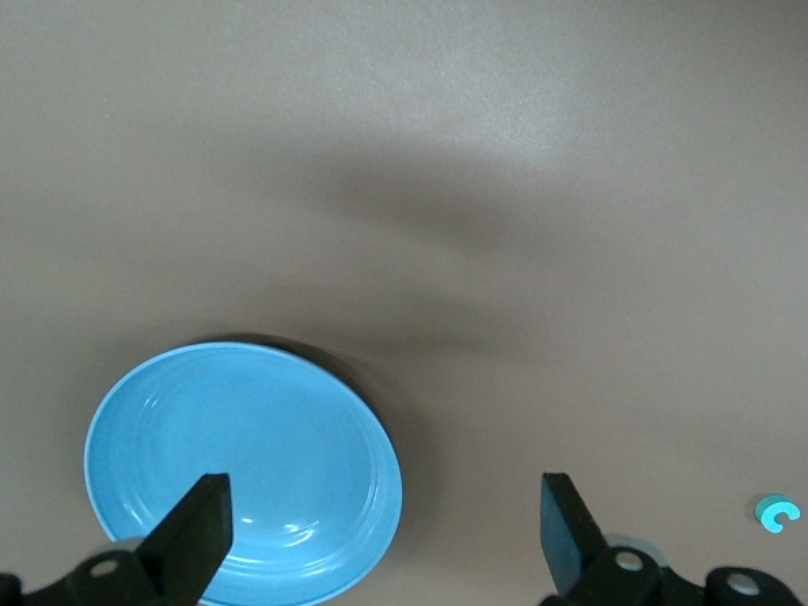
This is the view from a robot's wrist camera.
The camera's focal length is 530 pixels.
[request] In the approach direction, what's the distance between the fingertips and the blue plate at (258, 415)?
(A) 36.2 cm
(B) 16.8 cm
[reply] (B) 16.8 cm
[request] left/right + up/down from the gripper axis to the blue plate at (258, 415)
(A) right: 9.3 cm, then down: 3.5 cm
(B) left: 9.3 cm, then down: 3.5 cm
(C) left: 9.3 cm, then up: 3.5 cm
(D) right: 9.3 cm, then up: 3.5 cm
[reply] (B) left: 9.3 cm, then down: 3.5 cm
